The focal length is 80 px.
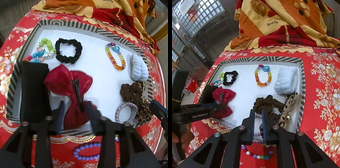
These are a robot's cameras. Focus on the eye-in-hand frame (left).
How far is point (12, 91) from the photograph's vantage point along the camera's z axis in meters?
0.089

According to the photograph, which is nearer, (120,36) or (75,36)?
(75,36)

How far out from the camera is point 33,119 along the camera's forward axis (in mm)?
85

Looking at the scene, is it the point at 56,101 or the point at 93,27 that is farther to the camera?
the point at 93,27

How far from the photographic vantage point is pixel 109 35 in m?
0.183

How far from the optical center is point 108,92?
6.49 inches

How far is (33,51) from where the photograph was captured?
0.460 feet

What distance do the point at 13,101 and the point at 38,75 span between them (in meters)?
0.068

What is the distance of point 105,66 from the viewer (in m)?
0.178

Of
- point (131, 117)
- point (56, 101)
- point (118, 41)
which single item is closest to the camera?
point (56, 101)

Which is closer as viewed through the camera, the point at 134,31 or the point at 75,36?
the point at 75,36

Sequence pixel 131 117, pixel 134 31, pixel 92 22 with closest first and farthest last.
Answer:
pixel 131 117 < pixel 92 22 < pixel 134 31

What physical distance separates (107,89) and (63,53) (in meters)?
0.122

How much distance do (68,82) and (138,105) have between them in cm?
18.9

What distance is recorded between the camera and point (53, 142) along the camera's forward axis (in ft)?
0.372

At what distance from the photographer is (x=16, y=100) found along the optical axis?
10.2cm

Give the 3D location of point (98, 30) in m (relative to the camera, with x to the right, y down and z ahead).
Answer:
(0.040, -0.137, 0.168)

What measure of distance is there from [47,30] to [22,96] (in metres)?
0.181

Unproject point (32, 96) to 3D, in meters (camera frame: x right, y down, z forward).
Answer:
(-0.067, 0.017, 0.089)

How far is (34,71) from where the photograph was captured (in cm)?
9.9

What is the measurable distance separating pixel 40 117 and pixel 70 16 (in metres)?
0.301

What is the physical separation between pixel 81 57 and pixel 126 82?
0.425 ft

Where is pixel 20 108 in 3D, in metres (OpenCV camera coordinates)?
(-0.083, 0.033, 0.077)
